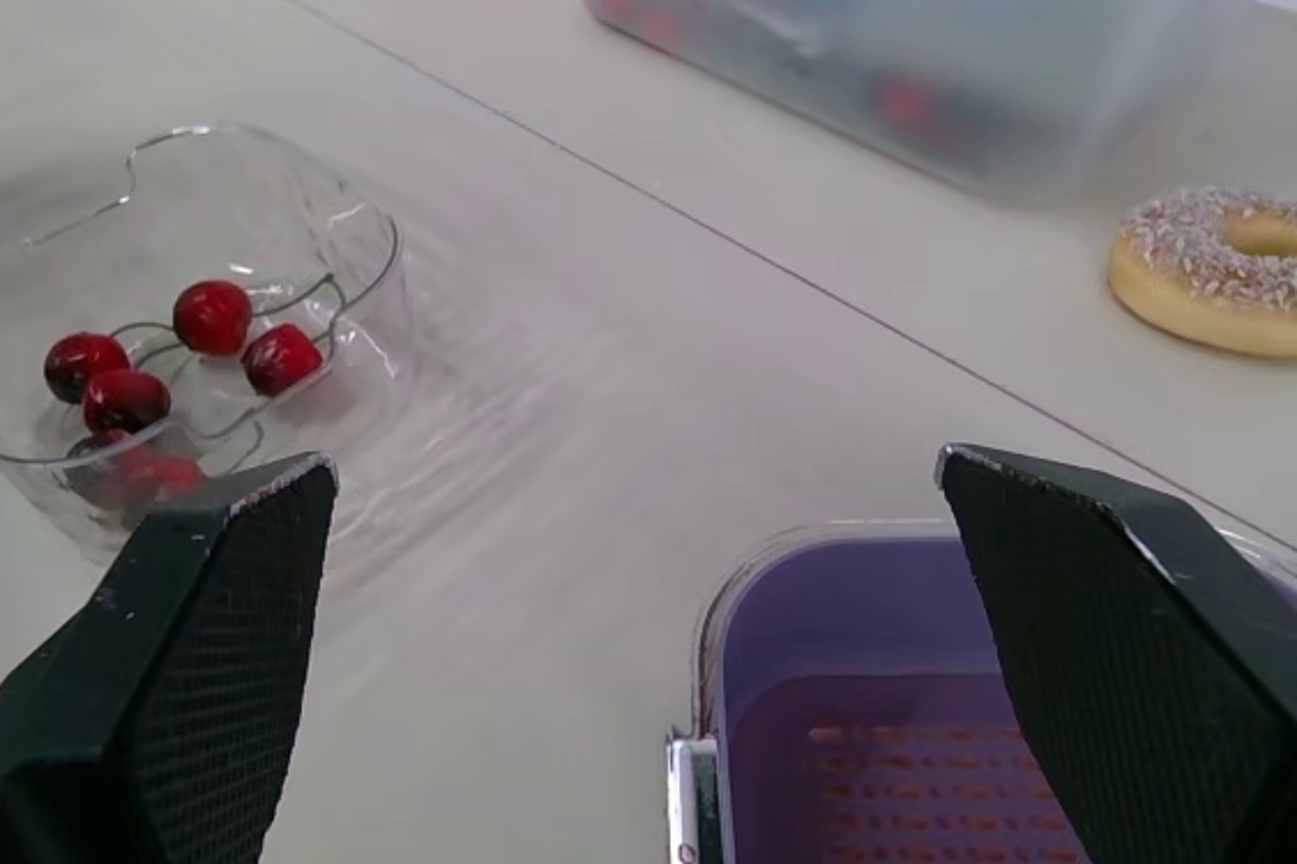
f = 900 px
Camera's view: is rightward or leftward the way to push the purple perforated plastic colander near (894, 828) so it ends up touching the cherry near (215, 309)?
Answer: leftward
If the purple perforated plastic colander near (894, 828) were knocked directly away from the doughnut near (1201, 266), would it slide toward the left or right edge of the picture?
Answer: left
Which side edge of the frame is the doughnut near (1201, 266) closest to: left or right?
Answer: right
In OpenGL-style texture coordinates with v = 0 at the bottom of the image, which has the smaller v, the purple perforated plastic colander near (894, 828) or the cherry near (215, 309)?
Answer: the purple perforated plastic colander
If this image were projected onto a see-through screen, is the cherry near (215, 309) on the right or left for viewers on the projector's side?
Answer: left
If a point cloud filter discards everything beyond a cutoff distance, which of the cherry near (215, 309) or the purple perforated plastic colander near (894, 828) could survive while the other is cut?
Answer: the purple perforated plastic colander
